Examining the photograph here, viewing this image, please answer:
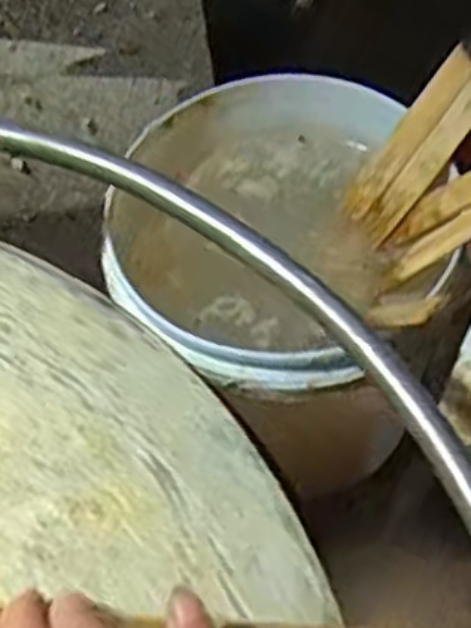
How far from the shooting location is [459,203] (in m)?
0.72

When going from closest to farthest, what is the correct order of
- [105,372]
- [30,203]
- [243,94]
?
[105,372] → [243,94] → [30,203]

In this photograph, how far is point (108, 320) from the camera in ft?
1.61

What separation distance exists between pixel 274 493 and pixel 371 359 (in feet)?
0.34

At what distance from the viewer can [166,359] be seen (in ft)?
1.56

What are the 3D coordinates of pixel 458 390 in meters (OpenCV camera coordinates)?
(0.150, 0.051, 0.644)

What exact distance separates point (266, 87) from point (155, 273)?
0.629 ft

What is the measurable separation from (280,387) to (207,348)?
60 mm

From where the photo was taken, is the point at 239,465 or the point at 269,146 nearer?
the point at 239,465

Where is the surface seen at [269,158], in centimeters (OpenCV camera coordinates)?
(3.1, -14.3, 86.6)

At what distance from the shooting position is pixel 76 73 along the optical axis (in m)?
0.87

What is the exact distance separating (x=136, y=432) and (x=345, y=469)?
0.54 m

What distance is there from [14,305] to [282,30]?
0.76 meters

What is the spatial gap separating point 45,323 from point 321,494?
525 mm

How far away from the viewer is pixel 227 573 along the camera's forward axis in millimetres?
424

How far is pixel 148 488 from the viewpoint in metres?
0.45

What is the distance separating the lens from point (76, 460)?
1.487ft

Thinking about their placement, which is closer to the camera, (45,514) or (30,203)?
(45,514)

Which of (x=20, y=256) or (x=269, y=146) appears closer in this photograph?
(x=20, y=256)

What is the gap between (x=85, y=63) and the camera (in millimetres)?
859

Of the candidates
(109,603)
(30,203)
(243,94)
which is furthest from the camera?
(30,203)

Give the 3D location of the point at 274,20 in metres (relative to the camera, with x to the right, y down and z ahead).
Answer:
(0.048, -0.362, 1.143)

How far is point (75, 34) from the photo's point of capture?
2.735 ft
